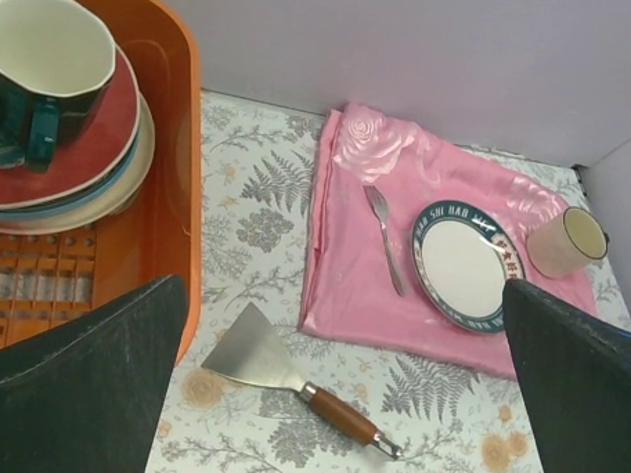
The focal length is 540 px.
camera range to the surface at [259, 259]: 63.4 cm
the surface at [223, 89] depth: 73.1 cm
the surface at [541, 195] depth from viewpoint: 87.7 cm
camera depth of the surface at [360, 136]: 76.4 cm
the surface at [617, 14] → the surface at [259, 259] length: 56.9 cm
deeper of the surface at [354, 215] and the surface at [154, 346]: The surface at [354, 215]
